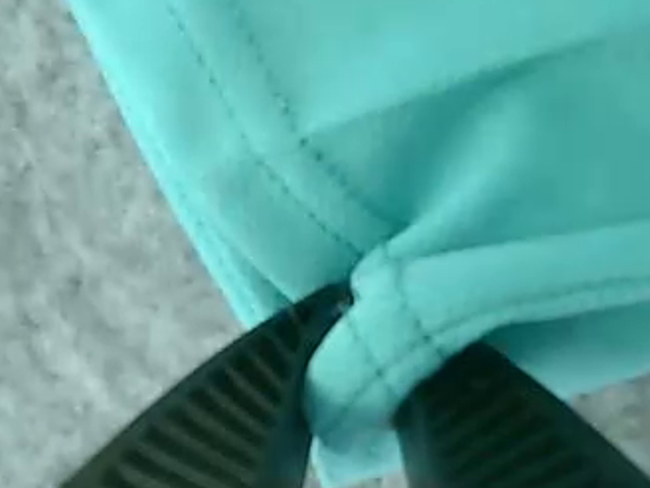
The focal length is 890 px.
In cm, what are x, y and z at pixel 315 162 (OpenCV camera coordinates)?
(-0.1, -1.0, 11.6)

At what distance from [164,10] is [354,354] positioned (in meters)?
0.049

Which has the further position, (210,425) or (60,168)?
(60,168)

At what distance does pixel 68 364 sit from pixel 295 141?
0.053 m

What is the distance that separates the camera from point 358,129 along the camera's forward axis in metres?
0.114

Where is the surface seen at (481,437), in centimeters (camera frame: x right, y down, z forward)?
(1.7, 2.1, 10.0)

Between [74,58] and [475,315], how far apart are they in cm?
6.4

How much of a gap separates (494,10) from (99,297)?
0.232 ft

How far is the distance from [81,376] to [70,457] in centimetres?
1.5

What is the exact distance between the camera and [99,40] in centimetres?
11.6

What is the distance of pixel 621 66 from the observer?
0.348 ft

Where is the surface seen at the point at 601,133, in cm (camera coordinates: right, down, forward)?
(3.5, -1.4, 10.9)

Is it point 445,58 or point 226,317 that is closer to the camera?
point 445,58

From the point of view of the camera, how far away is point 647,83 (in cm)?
10.6

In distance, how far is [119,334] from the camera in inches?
5.41

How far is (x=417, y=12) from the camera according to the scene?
0.108m

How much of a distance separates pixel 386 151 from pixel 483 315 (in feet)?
0.080

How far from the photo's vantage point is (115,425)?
143 mm

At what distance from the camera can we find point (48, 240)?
0.438ft

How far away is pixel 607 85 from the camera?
0.107 meters
